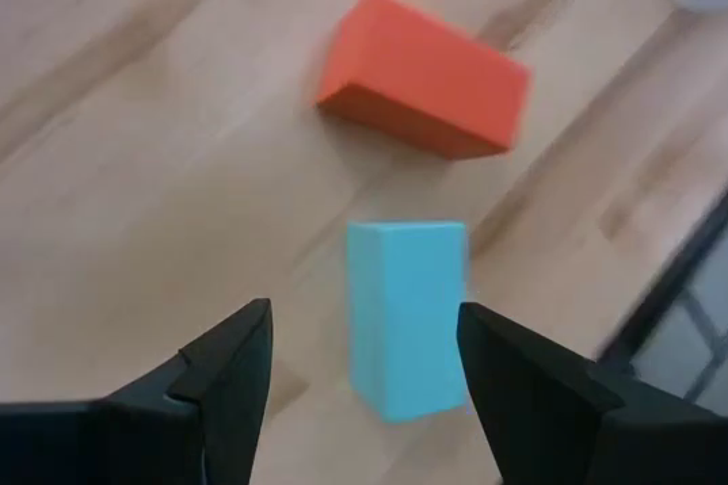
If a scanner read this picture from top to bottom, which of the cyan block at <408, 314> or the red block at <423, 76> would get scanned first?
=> The red block.
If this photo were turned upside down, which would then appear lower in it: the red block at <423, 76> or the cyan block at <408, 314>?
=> The red block.
